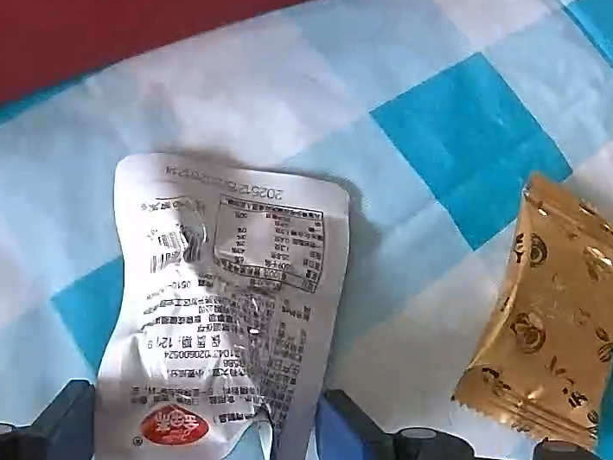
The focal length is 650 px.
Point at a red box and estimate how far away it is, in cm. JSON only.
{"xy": [6, 18], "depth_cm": 15.0}
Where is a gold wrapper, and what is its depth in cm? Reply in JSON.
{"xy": [551, 312], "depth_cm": 17.4}
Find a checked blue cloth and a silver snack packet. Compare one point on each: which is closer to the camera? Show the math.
Checked blue cloth: at (456, 122), depth: about 20.1 cm
Silver snack packet: at (226, 312), depth: about 16.3 cm
Depths: 16.3 < 20.1
Answer: silver snack packet
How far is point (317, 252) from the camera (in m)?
0.178
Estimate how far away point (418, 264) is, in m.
0.183
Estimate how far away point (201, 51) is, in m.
0.200
